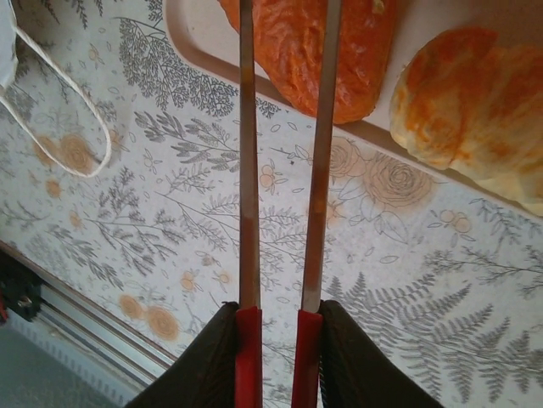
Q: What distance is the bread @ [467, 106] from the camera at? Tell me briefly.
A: Estimated at 0.139 meters.
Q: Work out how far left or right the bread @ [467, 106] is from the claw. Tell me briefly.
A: Maybe 0.080 meters right.
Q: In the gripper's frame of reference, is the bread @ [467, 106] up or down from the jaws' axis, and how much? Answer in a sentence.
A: Go 0.047 meters up.
